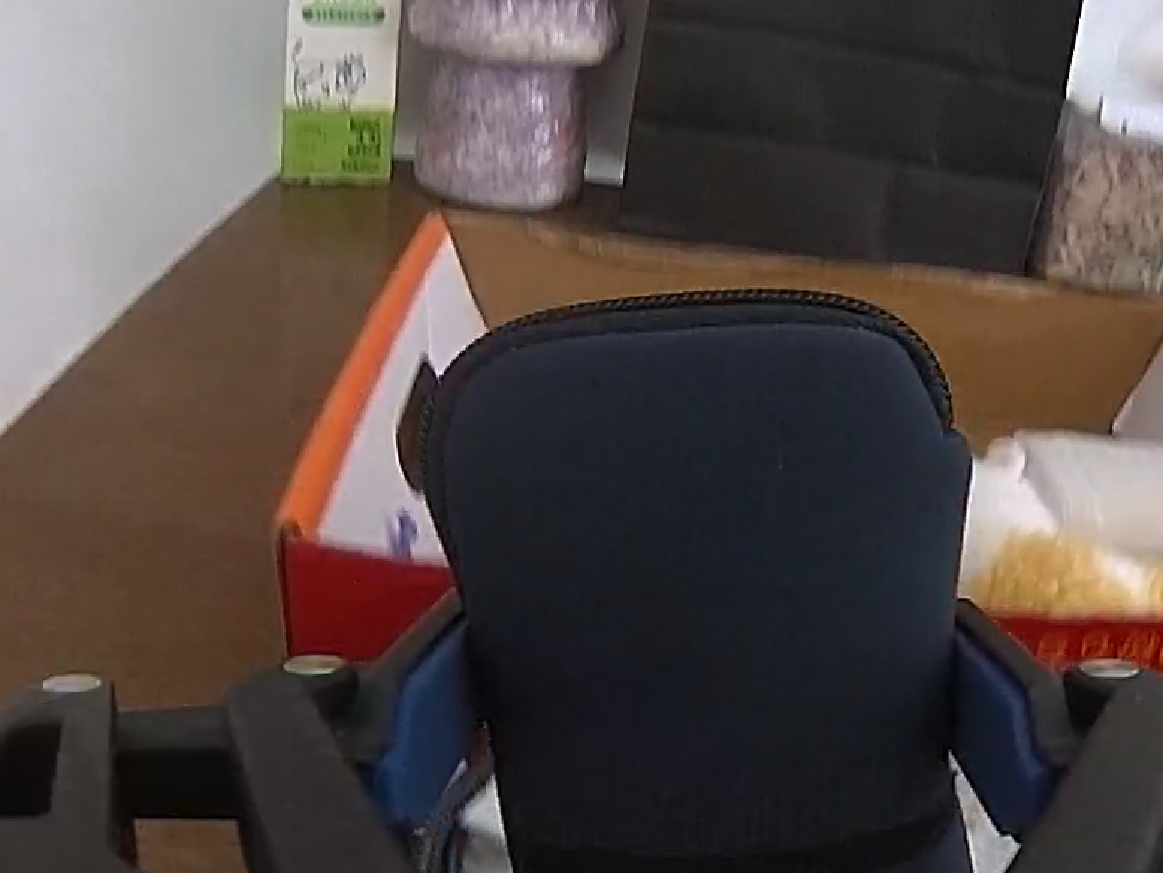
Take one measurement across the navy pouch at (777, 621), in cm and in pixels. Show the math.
Real span ≈ 5.5 cm
Endpoints: (464, 625), (953, 620)
Apparent span = sqrt((953 - 464)^2 + (625 - 620)^2) = 489 px
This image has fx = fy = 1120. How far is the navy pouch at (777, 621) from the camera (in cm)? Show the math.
Depth = focal length * real span / apparent span = 1120 * 5.5 / 489 = 12.6 cm
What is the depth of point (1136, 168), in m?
0.665
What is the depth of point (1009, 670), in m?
0.114
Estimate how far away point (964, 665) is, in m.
0.124
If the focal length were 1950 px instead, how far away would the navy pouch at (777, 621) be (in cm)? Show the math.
Depth = focal length * real span / apparent span = 1950 * 5.5 / 489 = 21.9 cm
